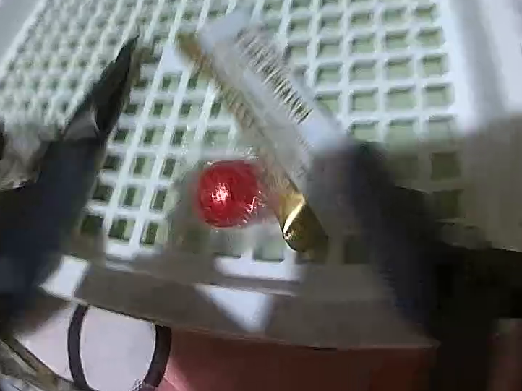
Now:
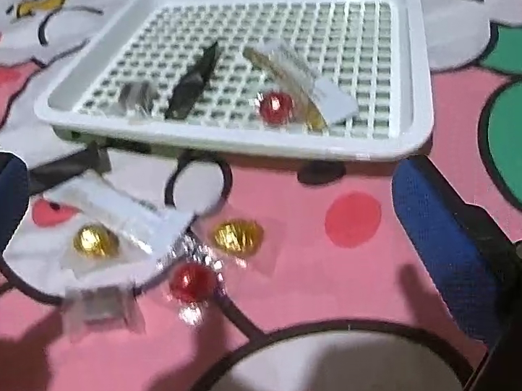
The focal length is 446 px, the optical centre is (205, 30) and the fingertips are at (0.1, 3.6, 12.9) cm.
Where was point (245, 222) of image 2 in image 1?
out of view
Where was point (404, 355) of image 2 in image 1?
out of view
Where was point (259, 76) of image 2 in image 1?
[202, 96]
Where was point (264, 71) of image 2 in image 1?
[210, 89]
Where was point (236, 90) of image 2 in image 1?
[165, 134]
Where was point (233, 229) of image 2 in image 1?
out of view
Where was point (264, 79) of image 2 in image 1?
[211, 106]
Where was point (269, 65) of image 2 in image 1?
[217, 77]
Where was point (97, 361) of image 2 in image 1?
out of view
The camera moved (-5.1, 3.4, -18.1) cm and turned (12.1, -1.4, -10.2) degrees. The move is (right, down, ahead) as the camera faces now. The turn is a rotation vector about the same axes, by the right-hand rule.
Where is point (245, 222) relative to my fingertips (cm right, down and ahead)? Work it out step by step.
In image 1: out of view, so can't triangulate
Depth ≈ 24.8 cm
Right of the camera ≈ 2.4 cm
Down from the camera ≈ 11.5 cm
Offset = (right, down, depth) - fingertips = (2.4, 11.5, 24.8) - (0.1, 3.6, 12.9) = (2.3, 7.9, 11.9) cm
Between the fingers? no
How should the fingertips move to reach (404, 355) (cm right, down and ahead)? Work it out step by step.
In image 1: out of view, so can't triangulate
Depth ≈ 16.1 cm
Right of the camera ≈ 9.9 cm
Down from the camera ≈ 16.2 cm
Offset = (right, down, depth) - fingertips = (9.9, 16.2, 16.1) - (0.1, 3.6, 12.9) = (9.8, 12.6, 3.2) cm
Between the fingers? no
